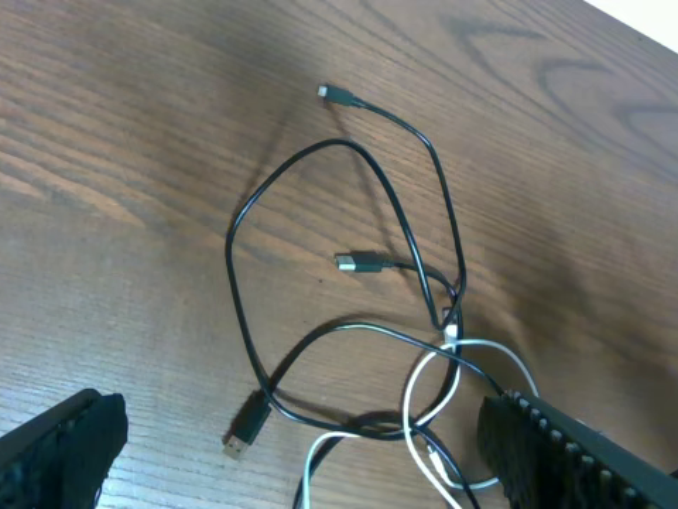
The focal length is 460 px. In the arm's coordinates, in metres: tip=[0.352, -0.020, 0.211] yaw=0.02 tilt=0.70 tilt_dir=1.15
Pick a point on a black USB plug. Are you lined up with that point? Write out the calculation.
Black USB plug: pixel (252, 417)
Where the gripper would land if lowered straight down: (190, 358)
Gap right in the image ~ 0.041 m
Gap up in the image ~ -0.039 m
Image right, in the arm's axes = (cos(yaw), sin(yaw)) = (cos(0.02), sin(0.02)) = (1.000, 0.020)
Image up, in the arm's axes = (-sin(yaw), cos(yaw)) = (-0.020, 1.000)
Move = gap right * image right + gap up * image up = 0.041 * (1.000, 0.020) + (-0.039) * (-0.020, 1.000) = (0.042, -0.038) m
New position = tip + move = (0.352, -0.020) + (0.042, -0.038) = (0.394, -0.058) m
Distance to move = sqrt(0.042**2 + (-0.038)**2) = 0.057 m
Lined up (within 0.02 m)? 0.057 >= 0.02, so no
